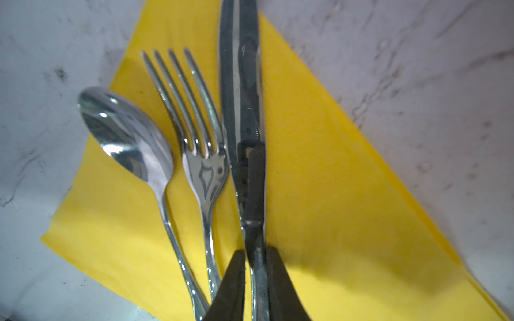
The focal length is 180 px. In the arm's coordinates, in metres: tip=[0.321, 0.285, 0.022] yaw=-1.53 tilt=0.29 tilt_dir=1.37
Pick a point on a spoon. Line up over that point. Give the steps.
Spoon: pixel (125, 132)
Going straight down, the gripper lands at: (251, 258)
Gap right in the image ≈ -0.045 m
Gap up in the image ≈ 0.065 m
Image right, in the arm's axes = (cos(yaw), sin(yaw)) = (cos(-1.53), sin(-1.53)) = (0.041, -0.999)
Image up, in the arm's axes = (-sin(yaw), cos(yaw)) = (0.999, 0.041)
Move = gap right · image right + gap up · image up = -0.045 · (0.041, -0.999) + 0.065 · (0.999, 0.041) = (0.063, 0.048) m
Target = tip + move = (0.321, 0.285) + (0.063, 0.048) = (0.384, 0.333) m
Length of the move = √(0.063² + 0.048²) = 0.079 m
Lined up before moving (within 0.02 m)? 0.079 ≥ 0.02, so no
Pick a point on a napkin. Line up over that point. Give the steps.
Napkin: pixel (373, 264)
Going straight down, the gripper lands at: (251, 258)
Gap right in the image ≈ 0.055 m
Gap up in the image ≈ 0.012 m (measured in the arm's xy plane; from this camera angle, the point appears below the landing spot)
Image right, in the arm's axes = (cos(yaw), sin(yaw)) = (cos(-1.53), sin(-1.53)) = (0.041, -0.999)
Image up, in the arm's axes = (-sin(yaw), cos(yaw)) = (0.999, 0.041)
Move = gap right · image right + gap up · image up = 0.055 · (0.041, -0.999) + 0.012 · (0.999, 0.041) = (0.014, -0.054) m
Target = tip + move = (0.321, 0.285) + (0.014, -0.054) = (0.335, 0.231) m
Length of the move = √(0.014² + (-0.054)²) = 0.056 m
Lined up before moving (within 0.02 m)? 0.056 ≥ 0.02, so no
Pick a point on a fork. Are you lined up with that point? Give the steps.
Fork: pixel (206, 167)
Going straight down, the gripper lands at: (251, 258)
Gap right in the image ≈ -0.021 m
Gap up in the image ≈ 0.047 m
Image right, in the arm's axes = (cos(yaw), sin(yaw)) = (cos(-1.53), sin(-1.53)) = (0.041, -0.999)
Image up, in the arm's axes = (-sin(yaw), cos(yaw)) = (0.999, 0.041)
Move = gap right · image right + gap up · image up = -0.021 · (0.041, -0.999) + 0.047 · (0.999, 0.041) = (0.046, 0.023) m
Target = tip + move = (0.321, 0.285) + (0.046, 0.023) = (0.367, 0.308) m
Length of the move = √(0.046² + 0.023²) = 0.051 m
Lined up (within 0.02 m)? 0.051 ≥ 0.02, so no
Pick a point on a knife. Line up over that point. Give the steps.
Knife: pixel (240, 44)
Going straight down, the gripper lands at: (251, 258)
Gap right in the image ≈ -0.004 m
Gap up in the image ≈ 0.092 m
Image right, in the arm's axes = (cos(yaw), sin(yaw)) = (cos(-1.53), sin(-1.53)) = (0.041, -0.999)
Image up, in the arm's axes = (-sin(yaw), cos(yaw)) = (0.999, 0.041)
Move = gap right · image right + gap up · image up = -0.004 · (0.041, -0.999) + 0.092 · (0.999, 0.041) = (0.092, 0.008) m
Target = tip + move = (0.321, 0.285) + (0.092, 0.008) = (0.413, 0.293) m
Length of the move = √(0.092² + 0.008²) = 0.092 m
Lined up before moving (within 0.02 m)? 0.092 ≥ 0.02, so no
